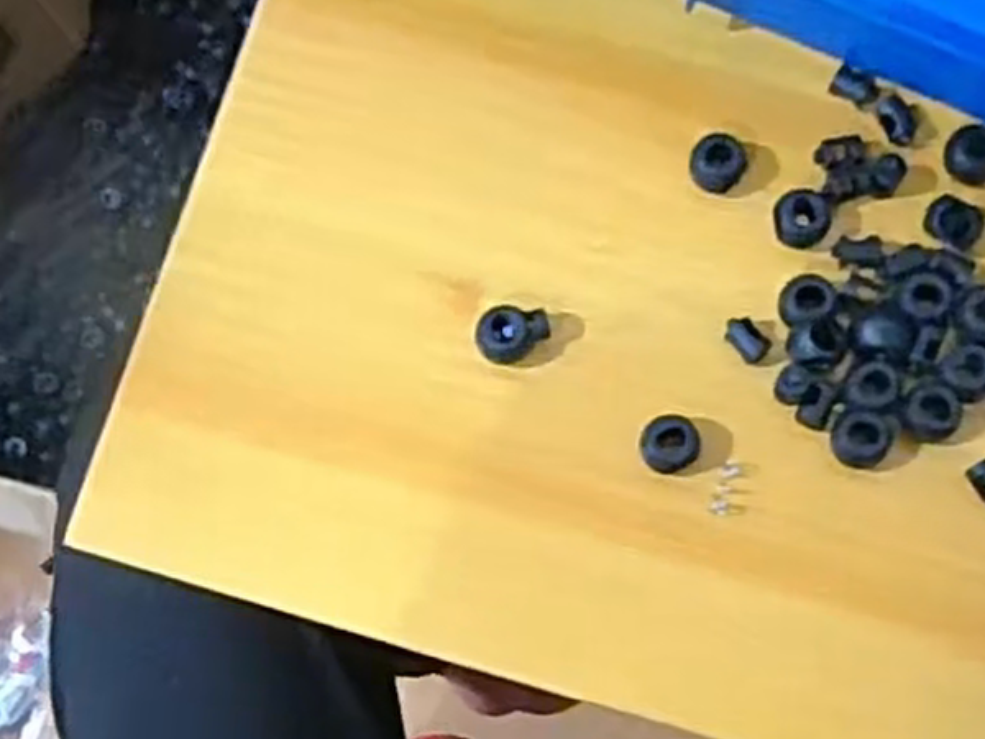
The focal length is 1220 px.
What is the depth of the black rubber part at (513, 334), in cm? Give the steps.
Edge pixels: (474, 334), (551, 334)
Real size ≈ 2.3 cm
Apparent size = 551 - 474 = 77 px
Depth = focal length × real size / apparent size = 1220 × 2.3 / 77 = 36.4 cm
